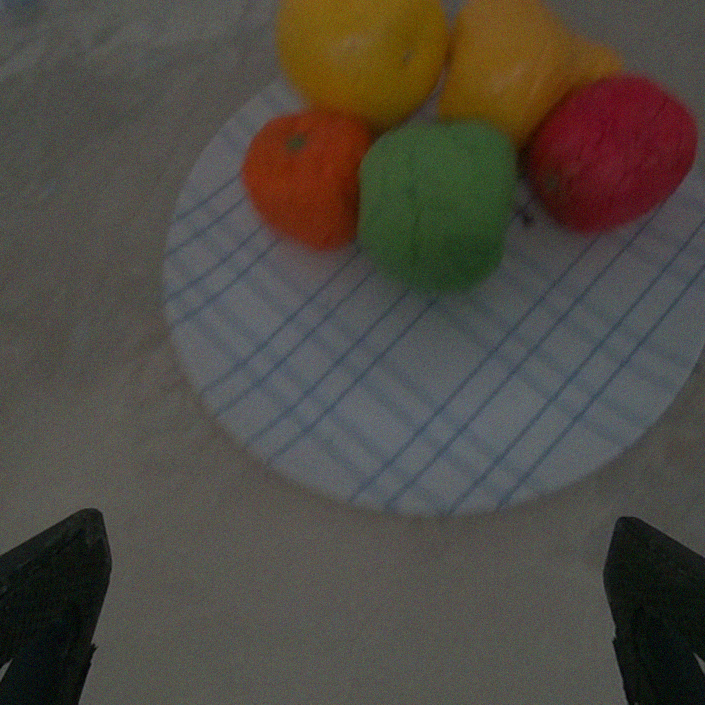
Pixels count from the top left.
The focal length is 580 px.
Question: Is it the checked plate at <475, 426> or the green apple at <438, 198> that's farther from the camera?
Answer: The checked plate

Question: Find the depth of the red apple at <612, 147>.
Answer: About 0.221 metres

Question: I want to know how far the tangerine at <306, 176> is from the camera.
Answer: About 0.237 metres

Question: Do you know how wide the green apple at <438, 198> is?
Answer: About 0.058 metres

